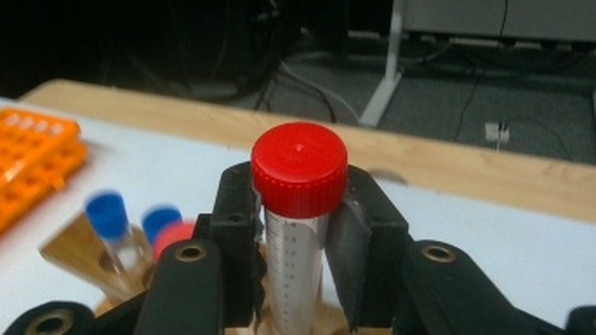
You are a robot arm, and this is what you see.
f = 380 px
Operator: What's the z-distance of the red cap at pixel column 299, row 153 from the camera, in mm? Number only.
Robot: 78
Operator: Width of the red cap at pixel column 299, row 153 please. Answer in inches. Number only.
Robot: 0.8
